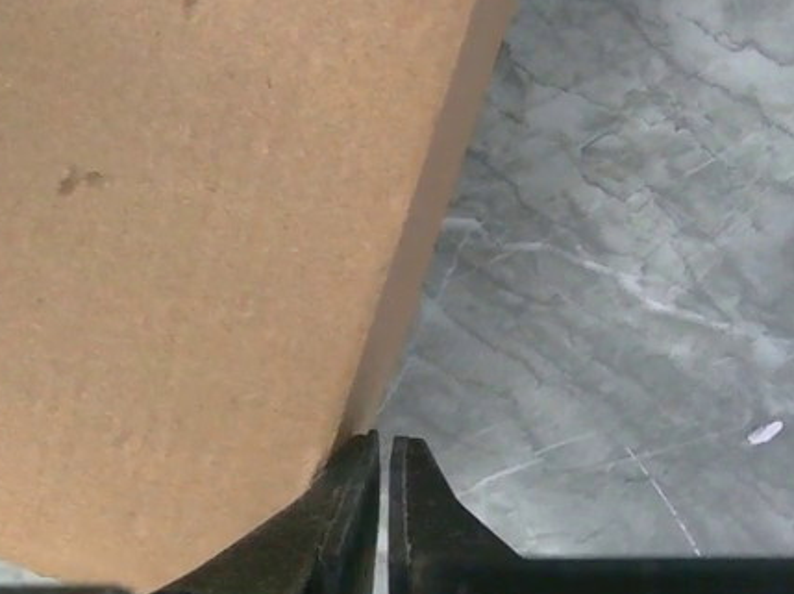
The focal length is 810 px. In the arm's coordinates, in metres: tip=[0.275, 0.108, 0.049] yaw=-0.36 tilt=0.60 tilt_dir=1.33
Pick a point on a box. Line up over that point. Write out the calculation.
Box: at (39, 152)
Where the gripper would land: (407, 383)
Offset right in the image ≈ -0.050 m
Offset up in the image ≈ 0.055 m
Image right, in the arm's axes = (cos(yaw), sin(yaw)) = (cos(-0.36), sin(-0.36)) = (0.936, -0.352)
Image up, in the arm's axes = (-sin(yaw), cos(yaw)) = (0.352, 0.936)
Move = offset right × image right + offset up × image up = -0.050 × (0.936, -0.352) + 0.055 × (0.352, 0.936) = (-0.027, 0.069) m
New position = tip + move = (0.275, 0.108) + (-0.027, 0.069) = (0.248, 0.177) m
Length of the move = √((-0.027)² + 0.069²) = 0.074 m
Lined up before the move (within 0.02 m)? 0.074 ≥ 0.02, so no
